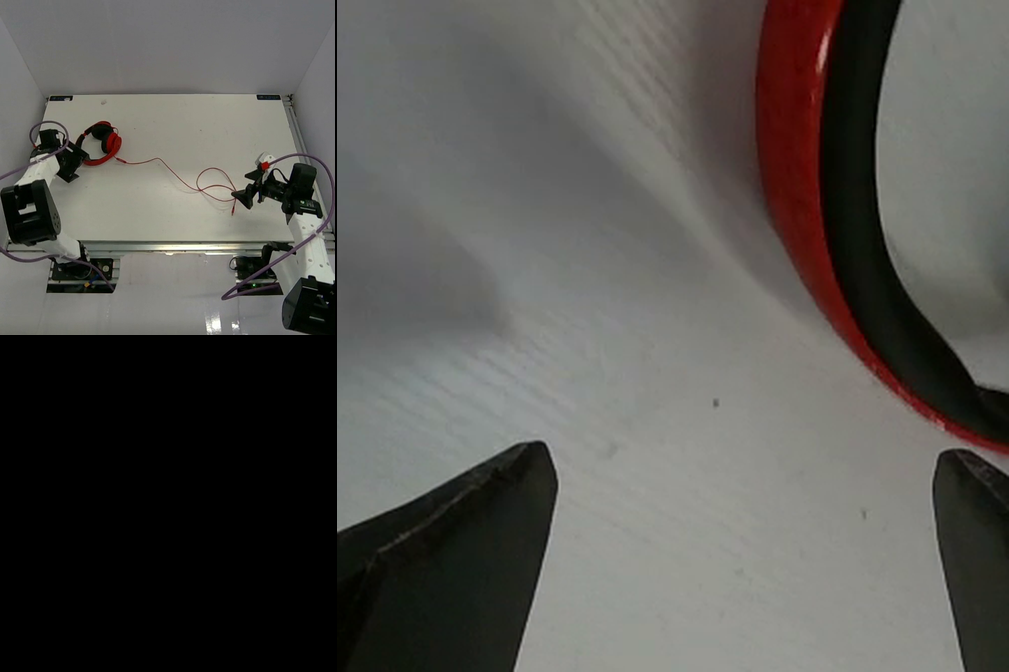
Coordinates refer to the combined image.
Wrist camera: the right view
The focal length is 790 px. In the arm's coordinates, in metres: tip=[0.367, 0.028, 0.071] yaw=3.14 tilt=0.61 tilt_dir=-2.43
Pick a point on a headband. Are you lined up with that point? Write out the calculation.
Headband: pixel (809, 145)
Spot straight below the gripper: (653, 358)
Gap right in the picture ≈ 0.024 m
Gap up in the picture ≈ 0.053 m
Picture right, in the arm's axes = (cos(yaw), sin(yaw)) = (cos(3.14), sin(3.14)) = (-1.000, 0.002)
Picture up, in the arm's axes = (-sin(yaw), cos(yaw)) = (-0.002, -1.000)
Move = gap right × picture right + gap up × picture up = 0.024 × (-1.000, 0.002) + 0.053 × (-0.002, -1.000) = (-0.024, -0.053) m
Goal = tip + move = (0.367, 0.028) + (-0.024, -0.053) = (0.343, -0.025) m
Length of the move = √((-0.024)² + (-0.053)²) = 0.058 m
Lined up (within 0.02 m)? 0.058 ≥ 0.02, so no
